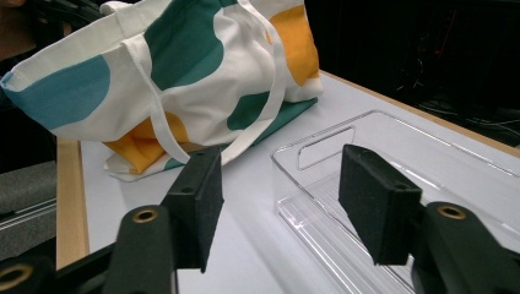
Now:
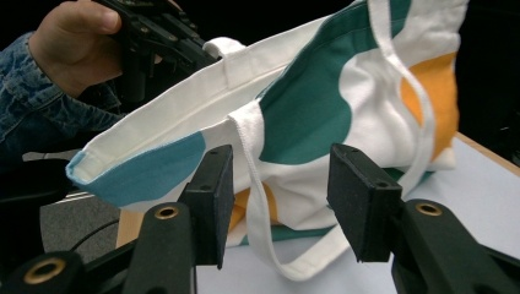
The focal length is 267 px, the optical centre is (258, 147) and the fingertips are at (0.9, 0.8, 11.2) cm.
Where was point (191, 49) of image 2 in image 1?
[91, 13]
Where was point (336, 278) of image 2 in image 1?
[246, 169]
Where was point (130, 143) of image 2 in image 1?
[48, 71]
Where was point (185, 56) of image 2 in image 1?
[87, 19]
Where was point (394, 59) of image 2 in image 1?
[248, 7]
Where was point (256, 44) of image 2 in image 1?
[141, 2]
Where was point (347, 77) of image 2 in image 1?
[218, 23]
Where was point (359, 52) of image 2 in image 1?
[225, 6]
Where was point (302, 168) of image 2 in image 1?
[191, 87]
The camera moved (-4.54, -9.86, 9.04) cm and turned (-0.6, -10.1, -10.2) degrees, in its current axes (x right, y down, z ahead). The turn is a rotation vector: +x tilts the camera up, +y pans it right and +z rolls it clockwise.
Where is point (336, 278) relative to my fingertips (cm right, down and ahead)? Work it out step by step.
In image 1: (246, 169)
Lens distortion: small
Corrected for the turn = (246, 169) rotated by (0.6, 10.1, 10.2) degrees = (290, 168)
Disparity in y = 168 - 278 = -110 px
Pixels from centre = 168 - 147 = 21 px
Depth = (focal length × move down - pixels from centre × move ahead) / disparity = (267 × (-9.86) - 21 × 9.04) / (-110) = (-2632.62 - 189.84) / (-110) = -2822.46 / (-110) = 25.7 cm
Right of the camera = (x - centre x) × depth / focal length = (336 - 258) × 25.7 / 267 = 7.5 cm
Down from the camera = (y - centre y) × depth / focal length = (278 - 147) × 25.7 / 267 = 12.6 cm
From the fingertips = (right, down, depth) - fingertips = (7.5, 12.6, 25.7) - (0.9, 0.8, 11.2) = (6.6, 11.8, 14.5) cm
Between the fingers? no
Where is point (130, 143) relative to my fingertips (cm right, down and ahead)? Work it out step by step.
In image 1: (48, 71)
Lens distortion: small
Corrected for the turn = (48, 71) rotated by (0.6, 10.1, 10.2) degrees = (129, 48)
Disparity in y = 48 - 143 = -95 px
Pixels from centre = 48 - 147 = -99 px
Depth = (focal length × move down - pixels from centre × move ahead) / disparity = (267 × (-9.86) - (-99) × 9.04) / (-95) = (-2632.62 - (-894.96)) / (-95) = -1737.66 / (-95) = 18.3 cm
Right of the camera = (x - centre x) × depth / focal length = (130 - 258) × 18.3 / 267 = -8.8 cm
Down from the camera = (y - centre y) × depth / focal length = (143 - 147) × 18.3 / 267 = -0.3 cm
From the fingertips = (right, down, depth) - fingertips = (-8.8, -0.3, 18.3) - (0.9, 0.8, 11.2) = (-9.7, -1.1, 7.1) cm
Between the fingers? no
